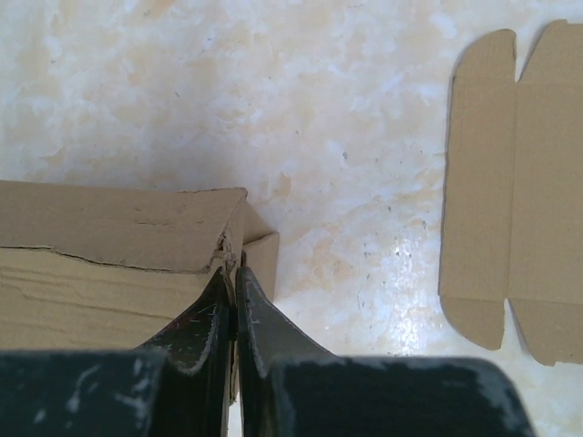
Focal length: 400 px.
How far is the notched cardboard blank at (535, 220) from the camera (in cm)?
31.1
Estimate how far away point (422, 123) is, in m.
0.321
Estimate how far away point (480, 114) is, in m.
0.313
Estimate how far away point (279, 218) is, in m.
0.334
